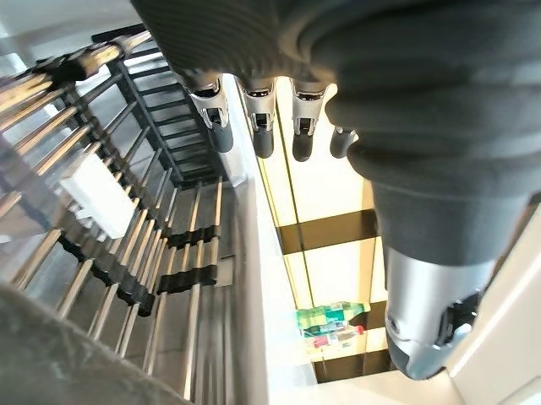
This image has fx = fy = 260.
The distance from the camera to the point at (166, 78) is 13 inches.
The distance of the point at (31, 346) from the point at (450, 295) is about 4 inches.
The direct distance between the point at (68, 360) and the point at (48, 89) works out to 5 inches.
The camera is separated from the point at (8, 216) by 6 inches.
